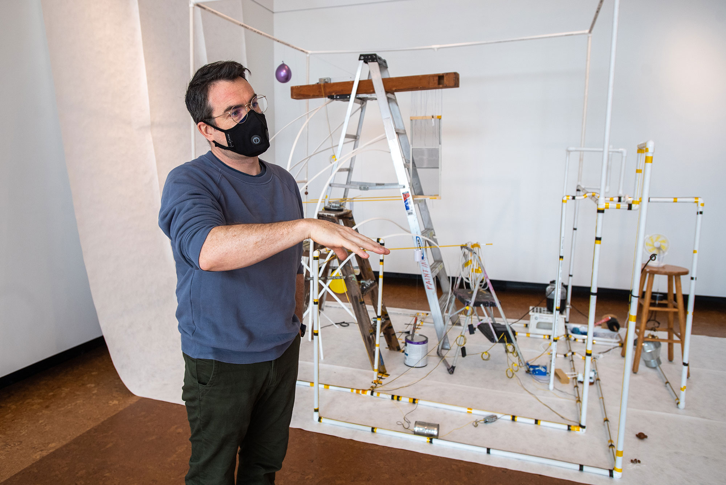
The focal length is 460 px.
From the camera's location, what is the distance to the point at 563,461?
7.38 ft

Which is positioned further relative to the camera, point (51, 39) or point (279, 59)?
point (279, 59)

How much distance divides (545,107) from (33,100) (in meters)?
4.51

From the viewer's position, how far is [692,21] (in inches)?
174

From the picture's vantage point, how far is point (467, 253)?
11.6 feet

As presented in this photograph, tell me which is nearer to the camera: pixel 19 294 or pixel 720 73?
pixel 19 294

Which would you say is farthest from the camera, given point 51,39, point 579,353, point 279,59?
point 279,59

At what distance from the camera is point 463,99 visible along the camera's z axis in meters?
5.15

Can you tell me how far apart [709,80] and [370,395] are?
14.5 feet

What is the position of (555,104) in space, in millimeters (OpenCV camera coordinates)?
(2026, -1452, 4840)

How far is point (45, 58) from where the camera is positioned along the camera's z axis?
3.03 meters

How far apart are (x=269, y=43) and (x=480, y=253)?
3635mm

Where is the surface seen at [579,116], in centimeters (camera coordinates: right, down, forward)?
(225, -132, 480)

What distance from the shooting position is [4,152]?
2.80 m

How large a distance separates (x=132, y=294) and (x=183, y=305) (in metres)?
2.24

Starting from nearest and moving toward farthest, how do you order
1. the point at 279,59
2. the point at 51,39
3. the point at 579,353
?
the point at 51,39 → the point at 579,353 → the point at 279,59

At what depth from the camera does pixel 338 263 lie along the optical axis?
3764mm

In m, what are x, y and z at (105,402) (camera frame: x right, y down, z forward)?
(-1.60, 0.99, 2.86)

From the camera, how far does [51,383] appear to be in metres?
3.06

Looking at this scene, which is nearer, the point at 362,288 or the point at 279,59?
the point at 362,288

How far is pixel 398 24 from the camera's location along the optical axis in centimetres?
524

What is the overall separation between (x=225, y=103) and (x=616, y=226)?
4.73m

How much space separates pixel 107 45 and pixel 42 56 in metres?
0.45
